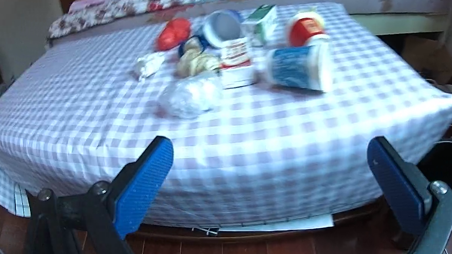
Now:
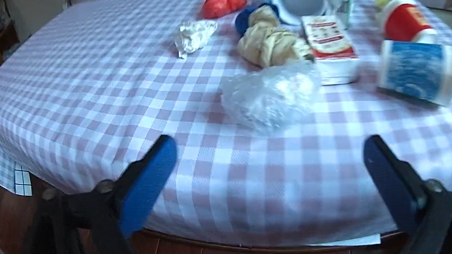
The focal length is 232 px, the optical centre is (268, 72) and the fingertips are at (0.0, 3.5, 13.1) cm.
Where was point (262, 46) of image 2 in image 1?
[189, 66]
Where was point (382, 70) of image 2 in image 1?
[267, 71]
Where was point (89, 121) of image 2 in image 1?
[80, 127]
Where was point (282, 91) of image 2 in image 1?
[190, 90]
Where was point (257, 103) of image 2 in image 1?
[177, 99]
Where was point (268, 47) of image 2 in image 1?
[193, 66]
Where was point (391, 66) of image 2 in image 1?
[272, 67]
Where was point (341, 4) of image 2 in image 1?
[255, 27]
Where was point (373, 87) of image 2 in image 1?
[269, 85]
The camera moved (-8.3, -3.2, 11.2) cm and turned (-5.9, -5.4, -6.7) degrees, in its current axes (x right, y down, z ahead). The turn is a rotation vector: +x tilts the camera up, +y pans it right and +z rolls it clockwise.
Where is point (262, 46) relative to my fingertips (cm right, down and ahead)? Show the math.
In image 1: (189, 66)
Lens distortion: too large to triangulate
Depth ≈ 25.1 cm
Right of the camera = (x - centre x) · depth / focal length = (262 - 268) · 25.1 / 232 = -0.6 cm
Down from the camera = (y - centre y) · depth / focal length = (46 - 72) · 25.1 / 232 = -2.8 cm
From the fingertips = (right, down, depth) - fingertips = (-0.6, -2.8, 25.1) - (0.0, 3.5, 13.1) = (-0.6, -6.3, 12.0) cm
Between the fingers? no
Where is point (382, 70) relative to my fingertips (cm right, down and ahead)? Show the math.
In image 1: (267, 71)
Lens distortion: too large to triangulate
Depth ≈ 21.2 cm
Right of the camera ≈ 11.3 cm
Down from the camera ≈ -0.2 cm
From the fingertips = (right, down, depth) - fingertips = (11.3, -0.2, 21.2) - (0.0, 3.5, 13.1) = (11.3, -3.7, 8.1) cm
Between the fingers? no
